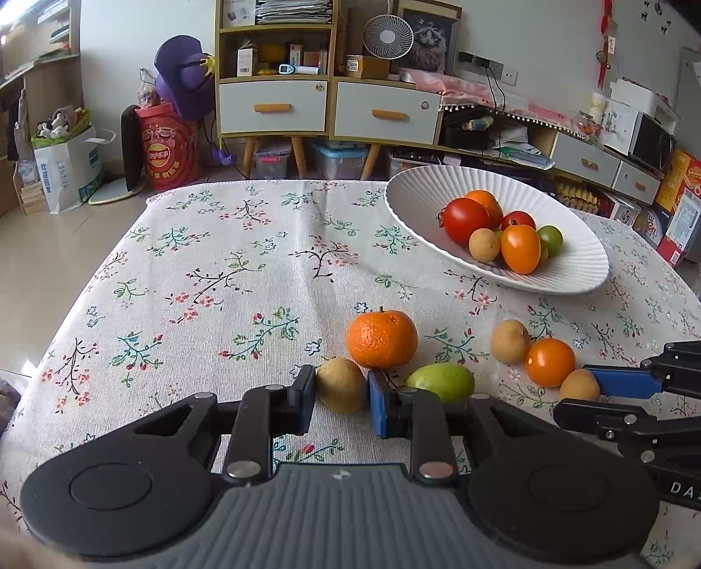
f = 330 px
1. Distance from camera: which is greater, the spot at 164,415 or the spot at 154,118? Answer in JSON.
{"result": "spot at 154,118"}
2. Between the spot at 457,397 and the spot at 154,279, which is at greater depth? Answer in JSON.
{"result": "spot at 154,279"}
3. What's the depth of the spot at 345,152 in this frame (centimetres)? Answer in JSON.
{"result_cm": 110.9}
